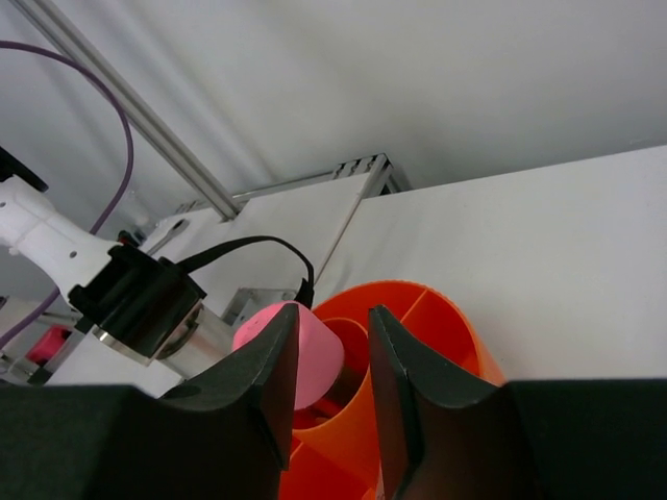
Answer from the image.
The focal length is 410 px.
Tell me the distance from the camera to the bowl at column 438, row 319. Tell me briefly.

Close to 23.8 centimeters.

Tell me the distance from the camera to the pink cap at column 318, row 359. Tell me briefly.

Close to 18.0 centimeters.

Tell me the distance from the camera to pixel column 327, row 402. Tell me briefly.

Close to 18.6 centimeters.

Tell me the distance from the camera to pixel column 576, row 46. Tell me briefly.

Close to 39.1 centimeters.

